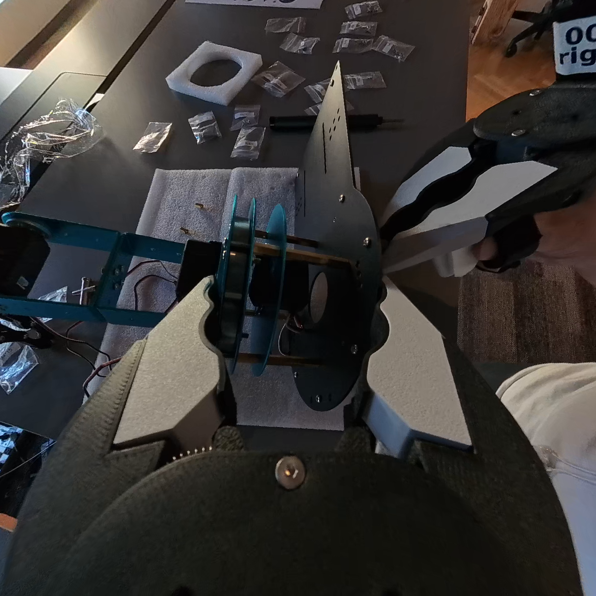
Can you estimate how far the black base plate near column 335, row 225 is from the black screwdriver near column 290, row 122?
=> 272 mm
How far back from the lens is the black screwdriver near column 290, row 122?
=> 356 mm
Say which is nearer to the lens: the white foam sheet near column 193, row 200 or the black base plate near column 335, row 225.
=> the black base plate
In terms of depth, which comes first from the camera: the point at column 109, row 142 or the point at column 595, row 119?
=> the point at column 595, row 119
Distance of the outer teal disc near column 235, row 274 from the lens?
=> 122 mm
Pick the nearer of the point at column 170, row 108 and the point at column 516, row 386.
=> the point at column 516, row 386
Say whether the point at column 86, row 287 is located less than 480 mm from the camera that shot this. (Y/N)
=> Y
